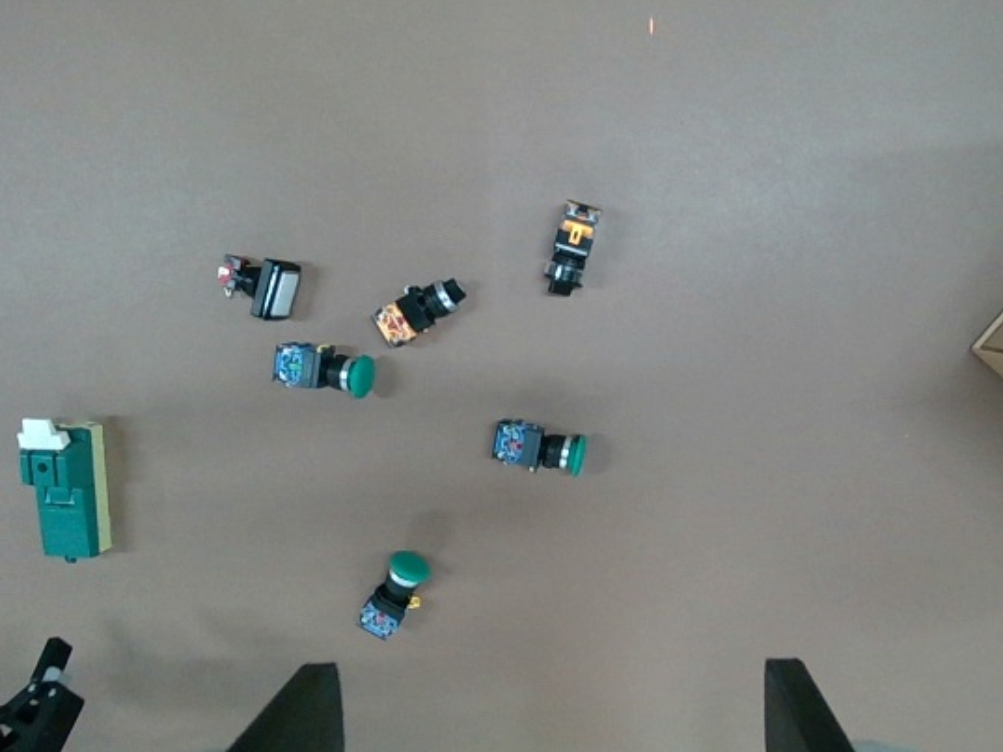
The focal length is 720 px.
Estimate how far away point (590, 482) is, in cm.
66.1
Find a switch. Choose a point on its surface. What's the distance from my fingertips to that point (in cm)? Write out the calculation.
Where the fingertips would meet: at (553, 672), depth ≈ 16.4 cm
Switch: at (62, 489), depth ≈ 62.8 cm
Ahead = object depth - fingertip depth = 62.8 - 16.4 = 46.4 cm
Right of the fingertips ≈ -46.2 cm
Down from the fingertips ≈ 1.0 cm
Total distance = √(ahead² + right² + down²) = √(46.4² + (-46.2)² + 1.0²) = 65.5 cm
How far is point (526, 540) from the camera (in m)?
0.67
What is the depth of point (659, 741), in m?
0.71
